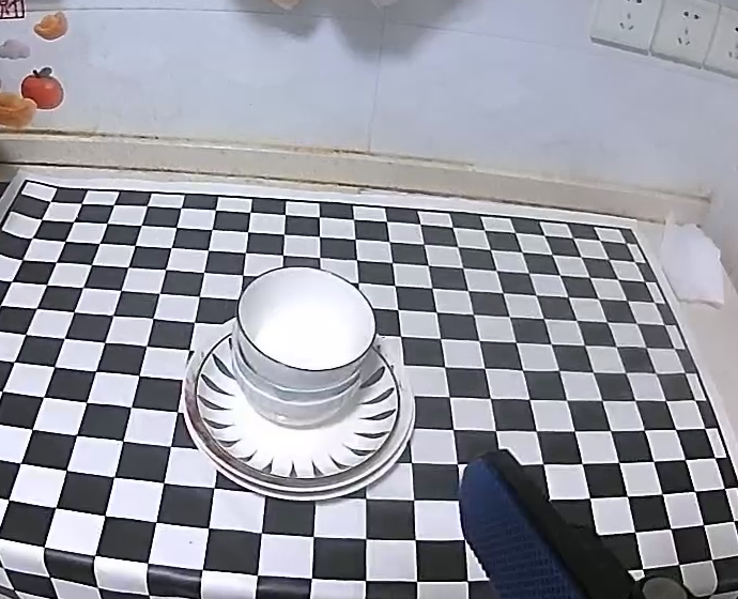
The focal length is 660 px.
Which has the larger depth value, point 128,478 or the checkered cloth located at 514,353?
The checkered cloth located at 514,353, I'd say.
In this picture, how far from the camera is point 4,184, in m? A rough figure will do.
0.74 m from the camera.
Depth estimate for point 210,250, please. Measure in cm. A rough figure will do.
The camera is 72 cm from point 210,250.
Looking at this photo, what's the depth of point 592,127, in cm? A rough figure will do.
Close to 82 cm.
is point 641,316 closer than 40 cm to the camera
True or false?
False
